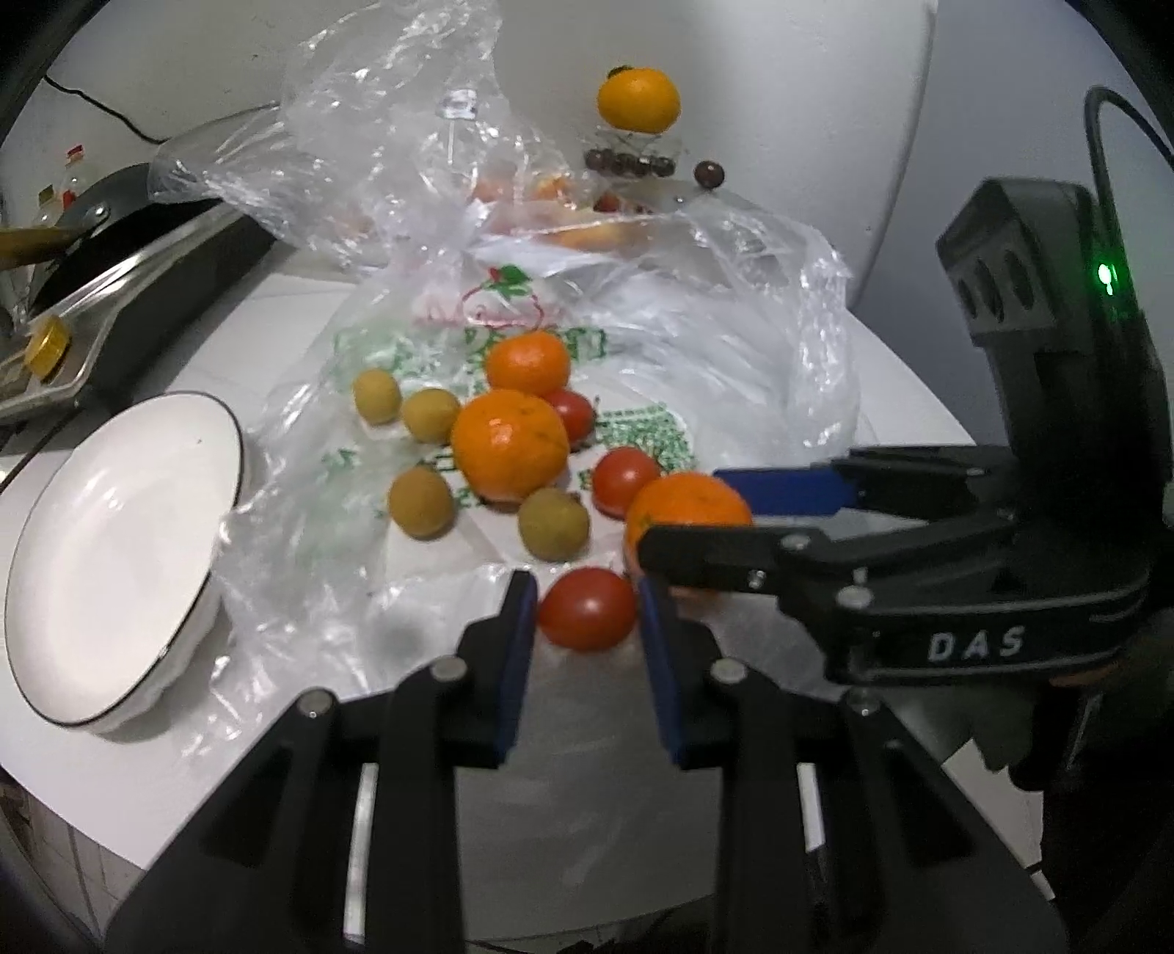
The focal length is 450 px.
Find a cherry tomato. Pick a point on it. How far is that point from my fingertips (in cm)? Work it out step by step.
Where the fingertips would meet: pixel (584, 591), depth ≈ 13.1 cm
Cherry tomato: pixel (588, 607), depth ≈ 11.6 cm
Forward = object depth − fingertip depth = 11.6 − 13.1 = -1.5 cm
Right of the fingertips ≈ 0.1 cm
Down from the fingertips ≈ 0.1 cm
Distance = √(forward² + right² + down²) = √((-1.5)² + 0.1² + 0.1²) = 1.5 cm
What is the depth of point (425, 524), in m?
0.156
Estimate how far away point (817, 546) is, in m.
0.094
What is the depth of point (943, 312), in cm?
41.8
